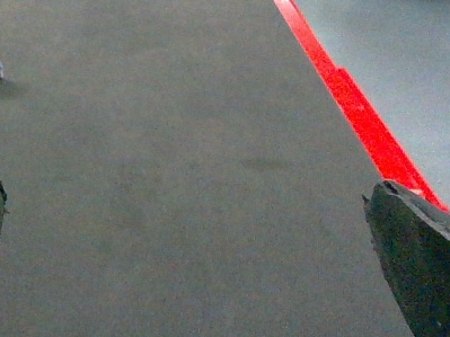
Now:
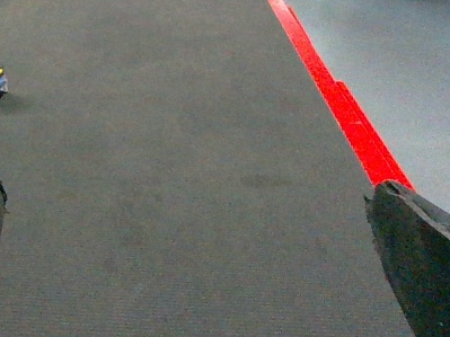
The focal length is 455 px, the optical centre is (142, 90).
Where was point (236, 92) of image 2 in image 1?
[236, 79]
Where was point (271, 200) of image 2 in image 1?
[272, 182]
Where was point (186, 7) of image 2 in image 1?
out of view
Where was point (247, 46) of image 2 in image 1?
[247, 35]
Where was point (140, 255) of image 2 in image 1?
[138, 237]
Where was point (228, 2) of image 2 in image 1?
out of view
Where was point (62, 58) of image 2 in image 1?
[59, 45]
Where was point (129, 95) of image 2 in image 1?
[127, 81]
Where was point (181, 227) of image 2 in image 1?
[180, 209]
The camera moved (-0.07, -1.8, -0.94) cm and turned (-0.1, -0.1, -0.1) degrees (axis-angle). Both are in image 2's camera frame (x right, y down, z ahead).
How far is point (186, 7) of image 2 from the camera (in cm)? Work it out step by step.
Match in image 1: out of view, so can't triangulate
Depth by eye ≈ 81.9 cm
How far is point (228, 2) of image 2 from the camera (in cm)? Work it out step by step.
Match in image 1: out of view, so can't triangulate
Depth by eye ≈ 84.4 cm
